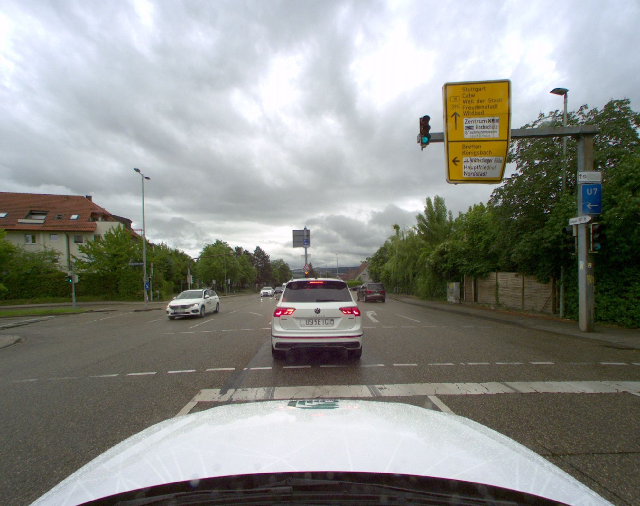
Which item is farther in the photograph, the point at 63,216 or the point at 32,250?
the point at 63,216

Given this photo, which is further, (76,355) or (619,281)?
(619,281)

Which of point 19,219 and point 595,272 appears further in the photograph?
point 19,219

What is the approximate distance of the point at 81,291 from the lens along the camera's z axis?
108 ft

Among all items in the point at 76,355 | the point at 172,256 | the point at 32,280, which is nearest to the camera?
the point at 76,355

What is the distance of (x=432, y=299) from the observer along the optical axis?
80.1 ft

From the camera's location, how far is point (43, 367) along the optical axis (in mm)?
6069

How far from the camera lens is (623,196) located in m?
8.96

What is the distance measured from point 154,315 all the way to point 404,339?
16.4m

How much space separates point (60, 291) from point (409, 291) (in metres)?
38.7

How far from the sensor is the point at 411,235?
31.6 meters

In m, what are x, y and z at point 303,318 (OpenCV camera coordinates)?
(-0.31, 1.19, 5.62)

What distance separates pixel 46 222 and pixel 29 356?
137 feet

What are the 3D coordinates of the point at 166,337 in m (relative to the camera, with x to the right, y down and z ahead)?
(-4.90, 2.68, 9.58)

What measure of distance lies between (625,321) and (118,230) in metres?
41.9

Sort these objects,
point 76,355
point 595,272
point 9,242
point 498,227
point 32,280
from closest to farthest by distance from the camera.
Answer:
point 76,355
point 595,272
point 498,227
point 32,280
point 9,242

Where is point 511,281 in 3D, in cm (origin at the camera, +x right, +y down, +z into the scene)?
(962, 144, 1601)

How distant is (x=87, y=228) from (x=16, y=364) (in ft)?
133

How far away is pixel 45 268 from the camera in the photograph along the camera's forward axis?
3302 centimetres

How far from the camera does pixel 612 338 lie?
864cm

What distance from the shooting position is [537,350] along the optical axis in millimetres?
7113

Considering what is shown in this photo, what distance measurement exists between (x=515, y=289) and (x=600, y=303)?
16.0ft

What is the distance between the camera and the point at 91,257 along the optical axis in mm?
37894
